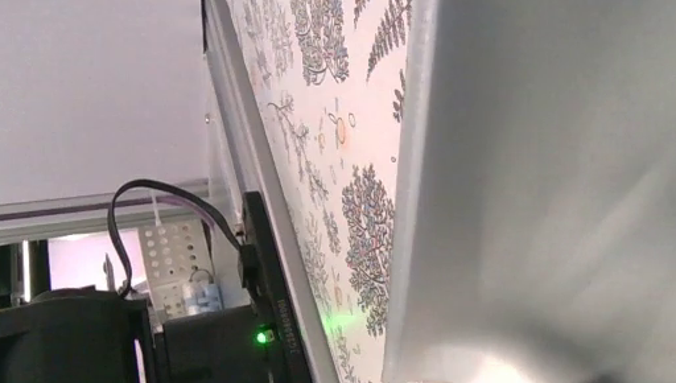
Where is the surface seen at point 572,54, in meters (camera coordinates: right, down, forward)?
(0.034, -0.020, 0.080)

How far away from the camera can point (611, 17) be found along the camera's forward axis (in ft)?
0.242

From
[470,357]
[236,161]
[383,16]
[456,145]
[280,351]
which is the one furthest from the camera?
[236,161]

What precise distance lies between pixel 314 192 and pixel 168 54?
34.7 centimetres

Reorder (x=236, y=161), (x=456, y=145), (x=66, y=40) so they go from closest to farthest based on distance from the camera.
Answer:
1. (x=456, y=145)
2. (x=236, y=161)
3. (x=66, y=40)

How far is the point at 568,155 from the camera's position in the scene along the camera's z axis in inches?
3.36

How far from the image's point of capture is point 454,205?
103 mm

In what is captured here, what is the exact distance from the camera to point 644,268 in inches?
3.00

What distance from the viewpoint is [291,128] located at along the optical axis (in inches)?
11.09

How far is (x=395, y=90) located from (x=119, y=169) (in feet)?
1.806

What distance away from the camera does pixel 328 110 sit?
21.9 centimetres

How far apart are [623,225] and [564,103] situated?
20 mm

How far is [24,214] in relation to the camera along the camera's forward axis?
2.141 ft

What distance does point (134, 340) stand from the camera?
309 millimetres

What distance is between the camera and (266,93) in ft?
1.084

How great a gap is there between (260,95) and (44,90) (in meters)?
0.292

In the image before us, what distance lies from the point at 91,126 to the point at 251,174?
262mm

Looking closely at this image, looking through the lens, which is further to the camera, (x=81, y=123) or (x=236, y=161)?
(x=81, y=123)

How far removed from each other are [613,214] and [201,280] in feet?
2.472

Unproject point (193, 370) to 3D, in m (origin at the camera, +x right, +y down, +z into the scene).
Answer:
(-0.075, 0.094, 0.304)

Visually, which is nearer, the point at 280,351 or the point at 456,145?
the point at 456,145

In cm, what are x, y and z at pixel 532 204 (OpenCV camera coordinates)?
(3.3, 0.2, 9.4)

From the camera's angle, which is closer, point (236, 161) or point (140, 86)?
point (236, 161)
